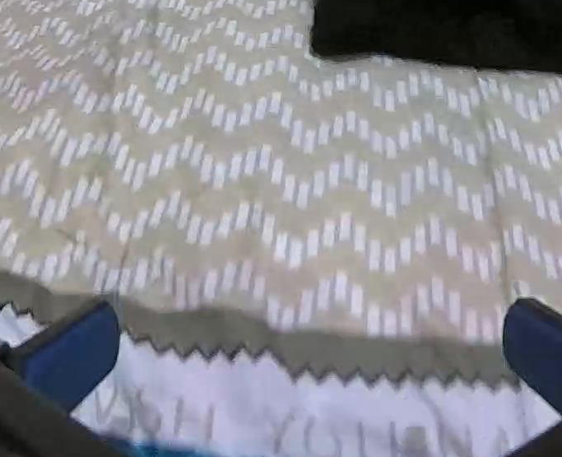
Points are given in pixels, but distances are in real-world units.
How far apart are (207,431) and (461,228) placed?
0.14 meters

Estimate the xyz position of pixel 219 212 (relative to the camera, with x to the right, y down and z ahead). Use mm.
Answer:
(-27, -7, 273)

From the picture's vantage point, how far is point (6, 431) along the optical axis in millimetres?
73

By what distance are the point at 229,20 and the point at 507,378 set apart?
0.26 meters

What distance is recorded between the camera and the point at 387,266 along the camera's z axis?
0.846 ft

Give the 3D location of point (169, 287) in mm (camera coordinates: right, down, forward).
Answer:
(-45, 25, 249)

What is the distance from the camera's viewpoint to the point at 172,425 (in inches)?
8.31

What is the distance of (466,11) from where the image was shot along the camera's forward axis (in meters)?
0.32

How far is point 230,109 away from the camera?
0.31m

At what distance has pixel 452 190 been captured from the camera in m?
0.28

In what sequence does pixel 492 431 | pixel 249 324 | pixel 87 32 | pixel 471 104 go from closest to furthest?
pixel 492 431, pixel 249 324, pixel 471 104, pixel 87 32

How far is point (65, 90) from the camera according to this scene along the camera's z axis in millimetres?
308

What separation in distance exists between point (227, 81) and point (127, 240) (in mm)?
110

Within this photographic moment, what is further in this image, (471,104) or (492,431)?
(471,104)

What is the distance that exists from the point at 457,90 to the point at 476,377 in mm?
167

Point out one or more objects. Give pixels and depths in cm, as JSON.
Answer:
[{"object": "bed", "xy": [221, 124], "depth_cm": 30.4}]

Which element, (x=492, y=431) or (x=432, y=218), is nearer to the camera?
(x=492, y=431)

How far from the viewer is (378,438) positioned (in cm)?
21.1
